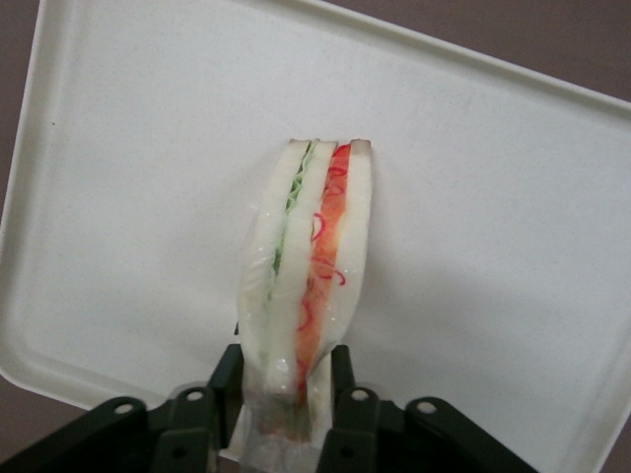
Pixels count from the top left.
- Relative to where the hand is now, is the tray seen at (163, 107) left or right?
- Left.
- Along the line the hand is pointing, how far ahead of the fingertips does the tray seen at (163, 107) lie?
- 2.9 inches.
